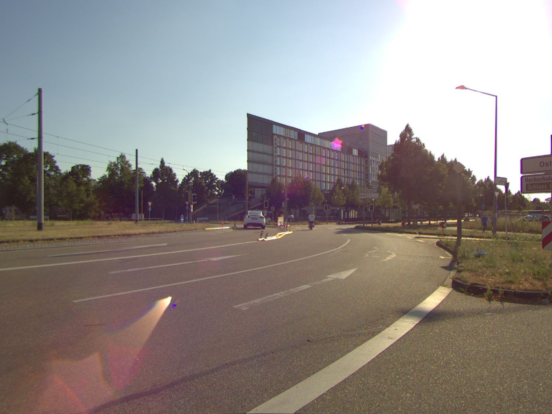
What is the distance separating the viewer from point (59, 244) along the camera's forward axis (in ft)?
41.8

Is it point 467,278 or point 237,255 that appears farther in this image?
point 237,255

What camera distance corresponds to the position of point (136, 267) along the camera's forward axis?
8.32 m

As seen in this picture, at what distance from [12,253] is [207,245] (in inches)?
247

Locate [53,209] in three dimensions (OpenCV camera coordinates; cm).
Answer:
(-5201, 50, 7817)

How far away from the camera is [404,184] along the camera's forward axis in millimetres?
49711

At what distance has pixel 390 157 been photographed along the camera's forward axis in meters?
51.1

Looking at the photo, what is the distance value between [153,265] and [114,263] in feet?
3.83

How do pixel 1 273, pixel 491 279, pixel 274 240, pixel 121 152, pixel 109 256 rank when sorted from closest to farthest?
pixel 491 279, pixel 1 273, pixel 109 256, pixel 274 240, pixel 121 152

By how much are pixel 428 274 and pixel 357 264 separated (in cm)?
191

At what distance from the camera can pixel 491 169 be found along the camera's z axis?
2433 cm

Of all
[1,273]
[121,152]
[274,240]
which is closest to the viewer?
[1,273]

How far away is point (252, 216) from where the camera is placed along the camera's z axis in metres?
29.1

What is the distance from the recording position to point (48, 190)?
77137mm

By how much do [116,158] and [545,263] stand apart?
71.5 meters

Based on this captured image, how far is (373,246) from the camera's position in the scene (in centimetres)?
1432

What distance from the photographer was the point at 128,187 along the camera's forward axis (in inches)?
2592

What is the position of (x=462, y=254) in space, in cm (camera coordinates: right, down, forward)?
(592, 144, 1093)

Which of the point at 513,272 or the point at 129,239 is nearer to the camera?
the point at 513,272

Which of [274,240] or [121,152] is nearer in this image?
[274,240]

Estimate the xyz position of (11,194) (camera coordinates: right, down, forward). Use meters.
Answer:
(-58.55, -2.57, 73.63)

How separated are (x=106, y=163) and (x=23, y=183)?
19.8 meters

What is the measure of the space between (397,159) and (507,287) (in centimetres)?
4725
